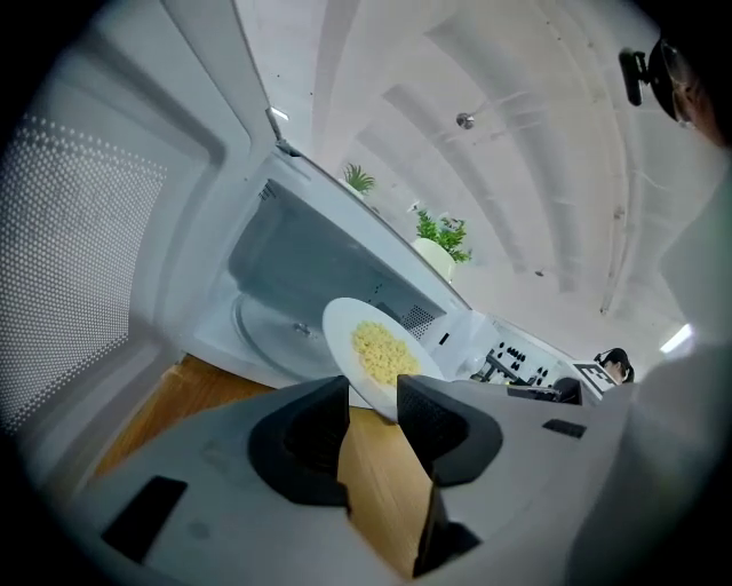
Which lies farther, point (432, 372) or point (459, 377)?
point (459, 377)

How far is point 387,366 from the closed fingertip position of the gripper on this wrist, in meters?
0.029

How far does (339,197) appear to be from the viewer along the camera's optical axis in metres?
0.146

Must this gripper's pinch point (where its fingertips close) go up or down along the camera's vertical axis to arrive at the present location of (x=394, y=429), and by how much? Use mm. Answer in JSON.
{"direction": "down", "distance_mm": 199}

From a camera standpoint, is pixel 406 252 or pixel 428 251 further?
pixel 428 251

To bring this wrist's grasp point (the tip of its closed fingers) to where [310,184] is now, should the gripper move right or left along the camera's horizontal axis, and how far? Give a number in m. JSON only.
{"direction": "left", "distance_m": 0.059}

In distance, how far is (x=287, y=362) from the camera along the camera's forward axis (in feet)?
0.656

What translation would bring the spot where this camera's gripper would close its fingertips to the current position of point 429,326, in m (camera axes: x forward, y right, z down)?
(0.156, 0.091, 0.001)

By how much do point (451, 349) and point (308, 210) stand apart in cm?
28.0

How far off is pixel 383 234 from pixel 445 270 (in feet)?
0.760

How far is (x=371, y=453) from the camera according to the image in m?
0.195

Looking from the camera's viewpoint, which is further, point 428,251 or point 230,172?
point 428,251

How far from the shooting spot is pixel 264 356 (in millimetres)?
185

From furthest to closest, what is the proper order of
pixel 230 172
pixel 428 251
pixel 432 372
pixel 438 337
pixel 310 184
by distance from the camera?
pixel 428 251 > pixel 438 337 > pixel 432 372 > pixel 310 184 > pixel 230 172

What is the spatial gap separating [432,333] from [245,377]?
268 mm

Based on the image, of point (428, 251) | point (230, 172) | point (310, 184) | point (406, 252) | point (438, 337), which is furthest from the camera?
point (428, 251)

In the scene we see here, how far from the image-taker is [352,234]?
16.3 centimetres

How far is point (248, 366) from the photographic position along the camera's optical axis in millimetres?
175

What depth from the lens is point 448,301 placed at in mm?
241

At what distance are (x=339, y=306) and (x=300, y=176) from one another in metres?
0.119

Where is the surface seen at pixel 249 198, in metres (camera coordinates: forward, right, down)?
(0.122, -0.102, -0.082)

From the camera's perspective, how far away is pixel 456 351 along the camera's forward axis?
0.252m

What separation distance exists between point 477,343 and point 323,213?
0.298m

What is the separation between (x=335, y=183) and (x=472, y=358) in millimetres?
314

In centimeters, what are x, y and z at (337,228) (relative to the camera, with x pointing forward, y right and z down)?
(16.0, -2.9, -6.3)

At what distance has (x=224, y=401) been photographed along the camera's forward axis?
0.466 ft

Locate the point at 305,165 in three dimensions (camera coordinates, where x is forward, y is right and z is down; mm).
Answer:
(126, -54, -112)
